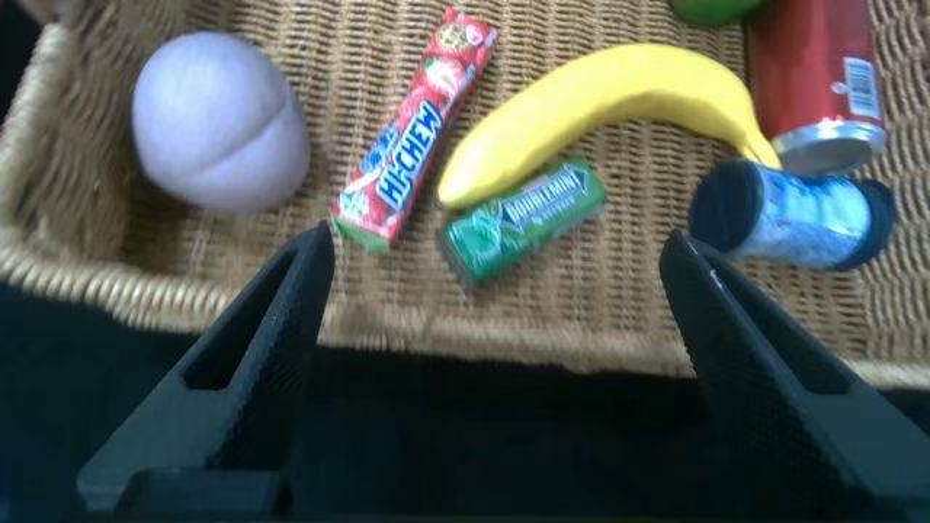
(1) Would the test x > width / 2 evaluate to true for the yellow banana?
Solution: yes
(2) Would someone who claims the dark can at <811, 223> lies left of the image centre be mistaken?
Solution: yes
(3) If a gradient fades the image to black at its top edge, which of the yellow banana or the red candy pack would be dimmed more?
Solution: the yellow banana
(4) Which is horizontally closer to the left edge of the image, the red candy pack or the dark can at <811, 223>?
Solution: the red candy pack
(5) Scanning the photo from top to bottom, do you reach the red candy pack after the red can at <811, 51>?
Solution: yes
(6) If this photo were flipped horizontally, left to right, would the red can at <811, 51> be on the right or left side of the red candy pack?
Solution: left
